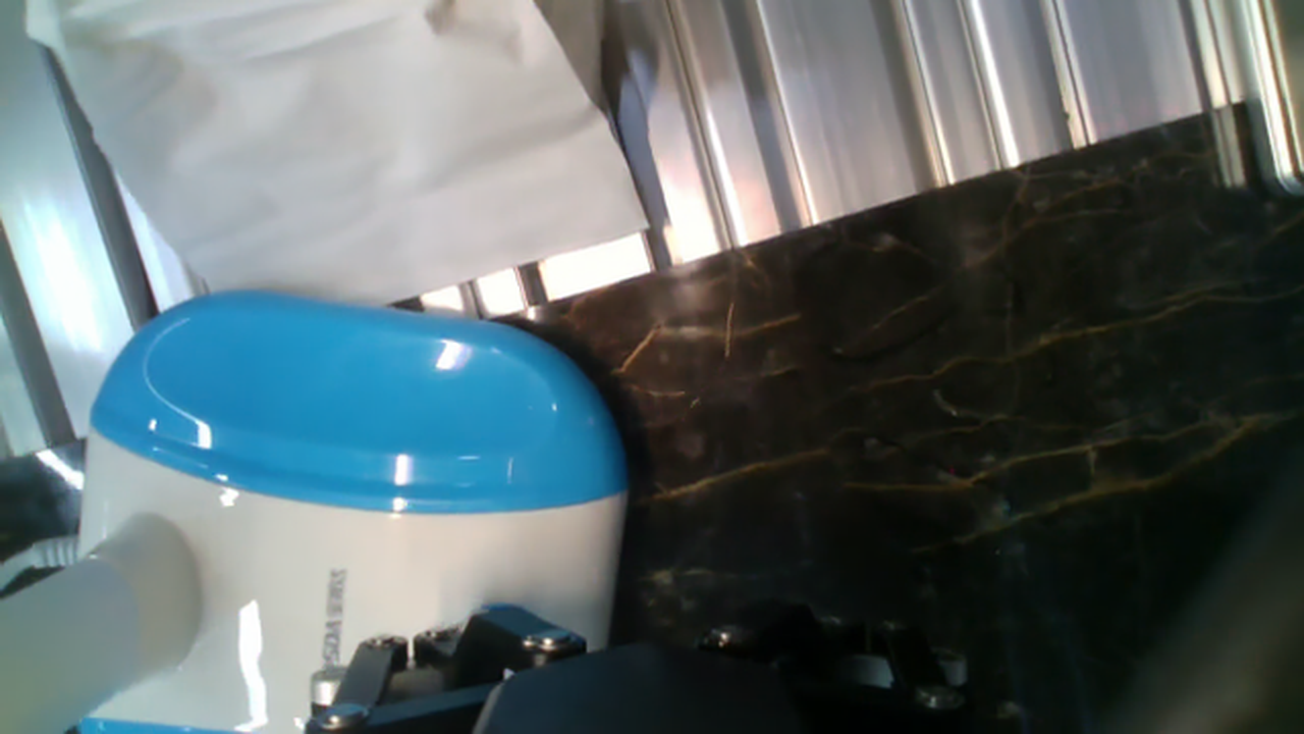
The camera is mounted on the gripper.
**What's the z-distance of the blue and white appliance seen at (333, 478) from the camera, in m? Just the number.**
0.251

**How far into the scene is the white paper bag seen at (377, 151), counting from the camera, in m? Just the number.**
0.248

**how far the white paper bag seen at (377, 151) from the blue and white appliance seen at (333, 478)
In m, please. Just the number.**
0.089

